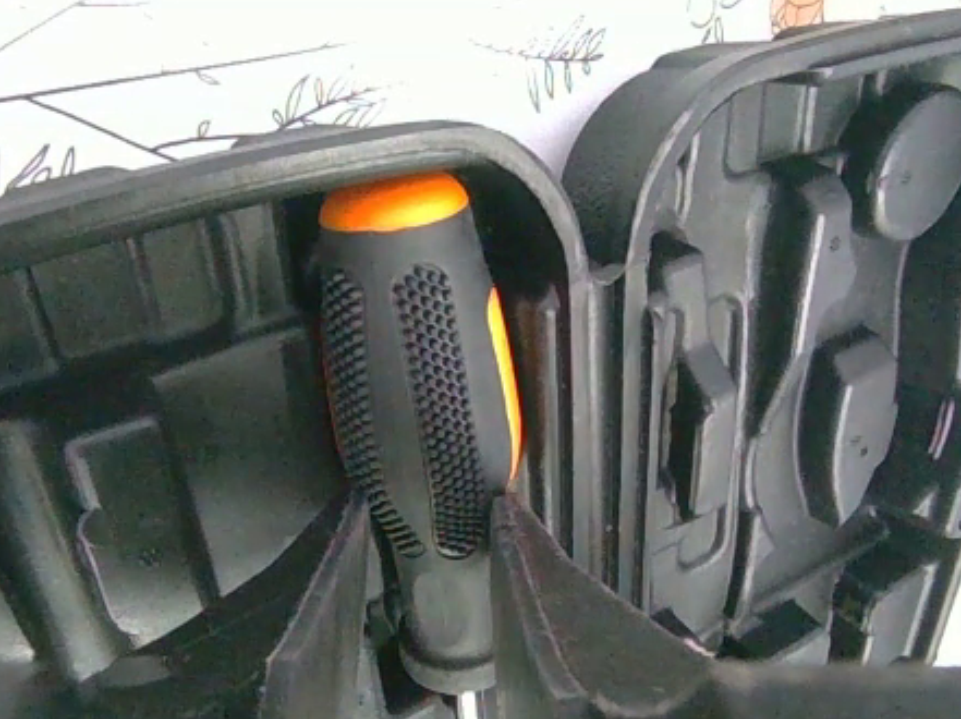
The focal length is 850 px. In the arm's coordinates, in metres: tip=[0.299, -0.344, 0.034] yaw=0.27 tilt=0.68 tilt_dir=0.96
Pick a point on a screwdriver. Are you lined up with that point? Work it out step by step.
Screwdriver: pixel (415, 393)
Where the gripper would land if it went straight down: (424, 509)
Error right in the picture ~ -0.005 m
Error up in the picture ~ 0.026 m
Picture right, in the arm's axes = (cos(yaw), sin(yaw)) = (cos(0.27), sin(0.27)) = (0.964, 0.267)
Picture up, in the arm's axes = (-sin(yaw), cos(yaw)) = (-0.267, 0.964)
Move = error right * picture right + error up * picture up = -0.005 * (0.964, 0.267) + 0.026 * (-0.267, 0.964) = (-0.012, 0.024) m
New position = tip + move = (0.299, -0.344) + (-0.012, 0.024) = (0.287, -0.320) m
Distance to move = sqrt((-0.012)**2 + 0.024**2) = 0.027 m
Lined up (within 0.02 m)? 0.027 >= 0.02, so no
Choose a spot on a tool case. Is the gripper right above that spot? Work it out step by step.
Tool case: pixel (833, 306)
Where the gripper would land if it went straight down: (424, 509)
Error right in the picture ~ 0.115 m
Error up in the picture ~ 0.016 m
Picture right, in the arm's axes = (cos(yaw), sin(yaw)) = (cos(0.27), sin(0.27)) = (0.964, 0.267)
Picture up, in the arm's axes = (-sin(yaw), cos(yaw)) = (-0.267, 0.964)
Move = error right * picture right + error up * picture up = 0.115 * (0.964, 0.267) + 0.016 * (-0.267, 0.964) = (0.107, 0.046) m
New position = tip + move = (0.299, -0.344) + (0.107, 0.046) = (0.406, -0.298) m
Distance to move = sqrt(0.107**2 + 0.046**2) = 0.116 m
Lined up (within 0.02 m)? 0.116 >= 0.02, so no
